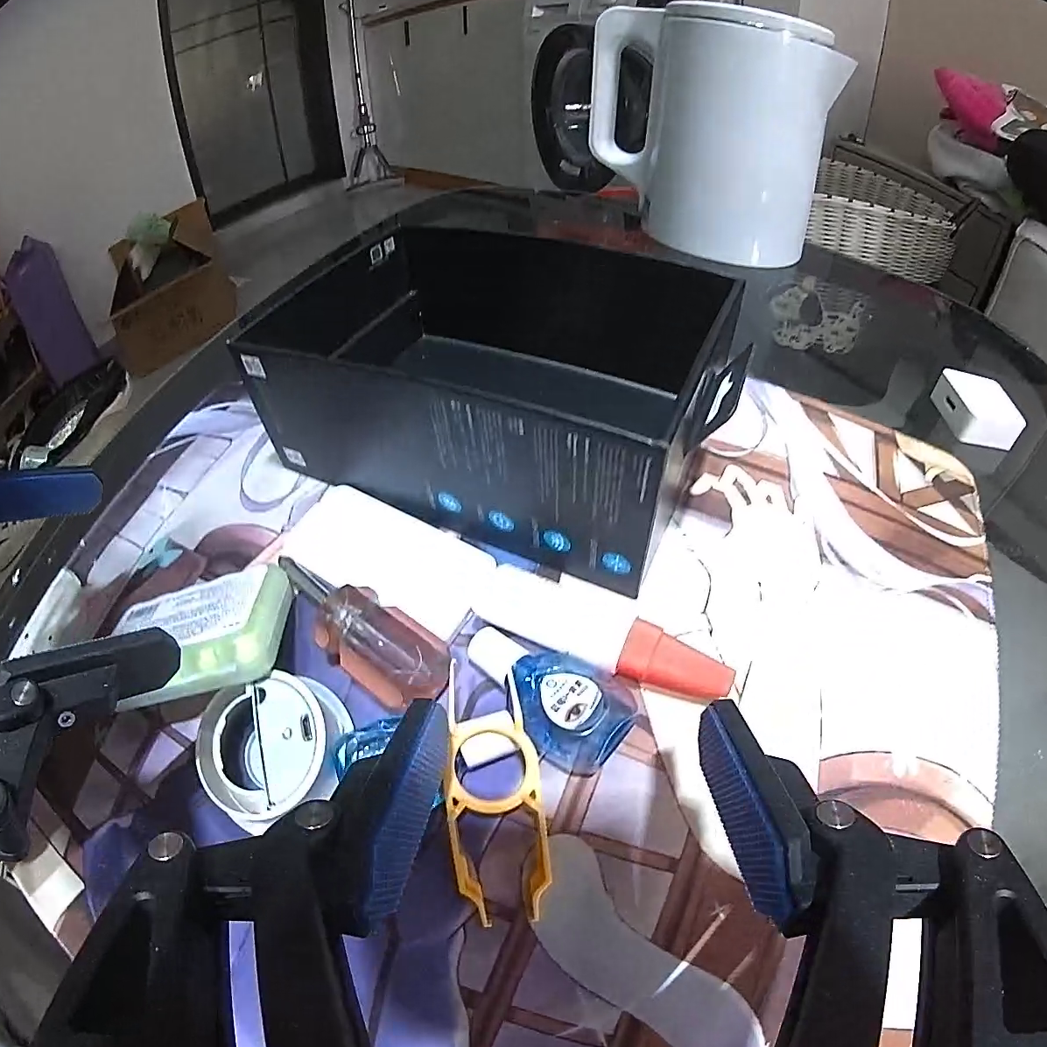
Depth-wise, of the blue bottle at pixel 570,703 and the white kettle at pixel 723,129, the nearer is the blue bottle.
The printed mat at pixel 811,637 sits 18 cm from the camera.
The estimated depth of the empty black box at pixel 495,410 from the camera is 14 cm.
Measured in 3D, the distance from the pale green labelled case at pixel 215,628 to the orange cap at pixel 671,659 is 14 cm.
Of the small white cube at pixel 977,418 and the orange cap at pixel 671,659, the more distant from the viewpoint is the small white cube.
